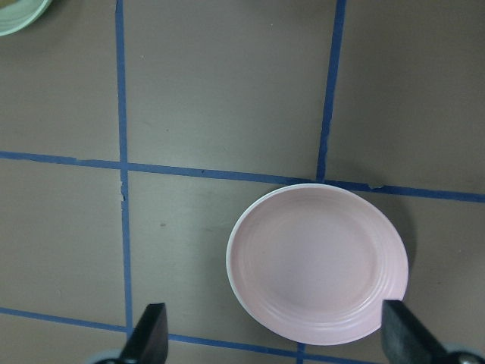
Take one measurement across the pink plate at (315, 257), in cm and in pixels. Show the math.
True size ≈ 19.9 cm
Opposite edges: (267, 327), (365, 200)
Apparent size = sqrt((365 - 267)^2 + (327 - 200)^2) = 160 px
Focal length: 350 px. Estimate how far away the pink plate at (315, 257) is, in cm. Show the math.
Distance = focal length * true size / apparent size = 350 * 19.9 / 160 = 43.5 cm
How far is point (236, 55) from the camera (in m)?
0.40
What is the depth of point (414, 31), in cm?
36.3
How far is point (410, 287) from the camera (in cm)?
43.2
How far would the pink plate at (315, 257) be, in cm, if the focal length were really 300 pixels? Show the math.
Distance = focal length * true size / apparent size = 300 * 19.9 / 160 = 37.3 cm
